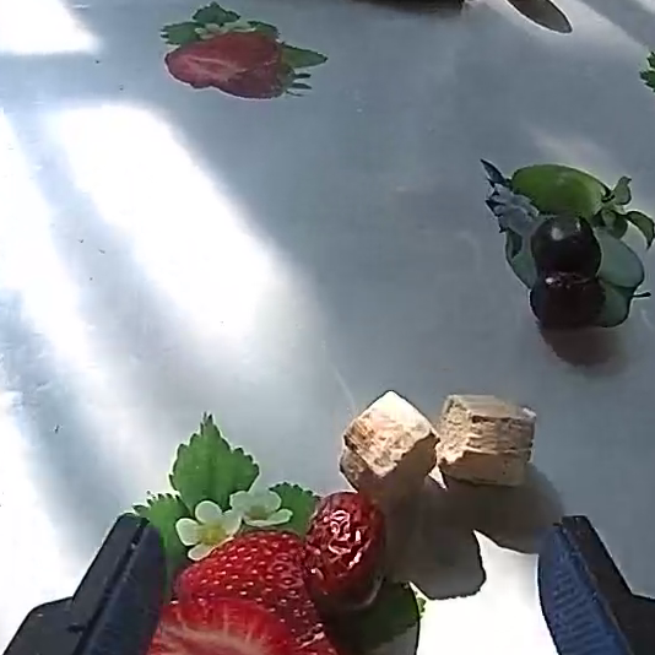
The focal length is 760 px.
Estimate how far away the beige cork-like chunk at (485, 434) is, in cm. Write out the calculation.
Real size ≈ 2.5 cm
Opposite edges: (481, 484), (489, 395)
Size in the image = √((489 − 481)² + (484 − 395)²) = 89 px
Depth = focal length × real size / size in the image = 760 × 2.5 / 89 = 21.3 cm
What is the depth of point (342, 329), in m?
0.240
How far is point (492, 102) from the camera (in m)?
0.341
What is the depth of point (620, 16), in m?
0.445
